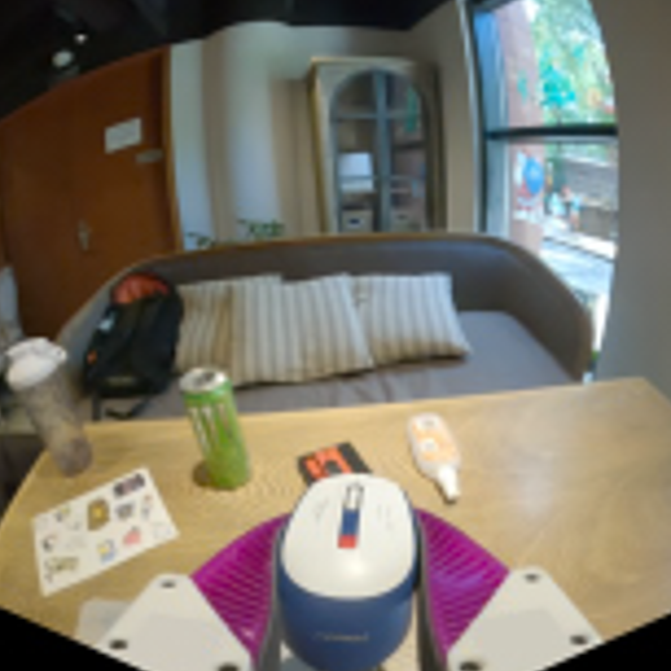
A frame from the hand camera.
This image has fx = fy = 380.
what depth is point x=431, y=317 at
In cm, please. about 121 cm
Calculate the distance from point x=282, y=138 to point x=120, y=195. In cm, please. about 136 cm
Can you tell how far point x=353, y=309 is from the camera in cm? about 129 cm
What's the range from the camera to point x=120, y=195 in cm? about 259 cm
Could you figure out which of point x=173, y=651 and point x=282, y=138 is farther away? point x=282, y=138
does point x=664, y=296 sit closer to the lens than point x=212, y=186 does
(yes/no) yes
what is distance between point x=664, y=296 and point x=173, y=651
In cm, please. about 136 cm
